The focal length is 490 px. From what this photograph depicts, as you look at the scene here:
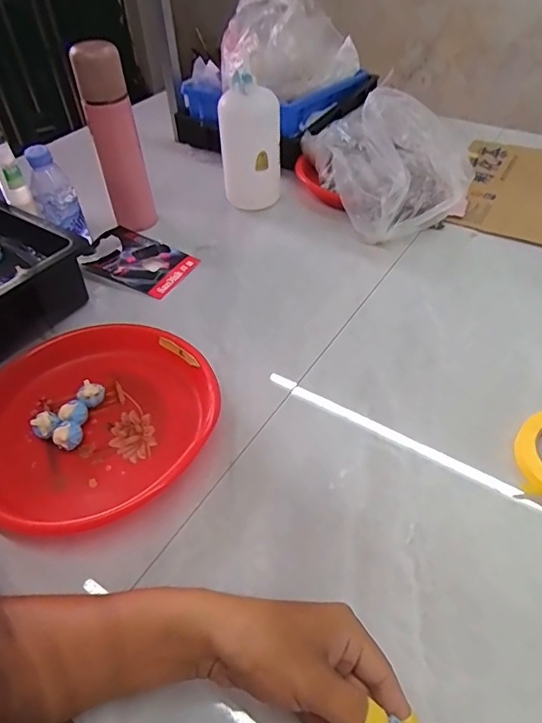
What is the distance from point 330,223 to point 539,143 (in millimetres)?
537

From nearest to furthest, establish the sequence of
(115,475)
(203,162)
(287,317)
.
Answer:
(115,475)
(287,317)
(203,162)

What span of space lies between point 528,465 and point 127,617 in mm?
376

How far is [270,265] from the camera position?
2.216ft

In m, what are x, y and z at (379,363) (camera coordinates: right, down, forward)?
(0.127, 0.002, 0.572)

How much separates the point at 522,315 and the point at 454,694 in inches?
17.43

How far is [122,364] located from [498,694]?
474 millimetres

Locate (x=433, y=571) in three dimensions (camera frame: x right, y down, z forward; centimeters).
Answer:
(13.7, 17.7, 41.1)

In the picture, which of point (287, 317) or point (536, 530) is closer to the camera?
point (536, 530)

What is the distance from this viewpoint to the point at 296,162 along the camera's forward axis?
86.1cm

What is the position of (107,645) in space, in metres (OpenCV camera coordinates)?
(-0.109, 0.189, 0.325)

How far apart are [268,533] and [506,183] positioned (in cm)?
75.6

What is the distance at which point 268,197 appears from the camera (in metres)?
0.81

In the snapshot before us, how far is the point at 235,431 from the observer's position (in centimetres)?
51.6

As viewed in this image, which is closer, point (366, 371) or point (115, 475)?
point (115, 475)

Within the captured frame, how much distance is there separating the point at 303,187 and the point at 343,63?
34.9 centimetres

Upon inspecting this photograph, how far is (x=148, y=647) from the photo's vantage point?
320mm

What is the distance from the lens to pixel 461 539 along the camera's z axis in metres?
0.43

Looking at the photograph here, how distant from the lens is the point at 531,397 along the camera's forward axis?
0.53m

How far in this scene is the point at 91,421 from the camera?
519 mm

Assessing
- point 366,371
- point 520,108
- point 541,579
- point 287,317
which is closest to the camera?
point 541,579

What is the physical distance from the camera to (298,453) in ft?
1.63

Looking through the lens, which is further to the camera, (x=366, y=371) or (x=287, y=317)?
(x=287, y=317)
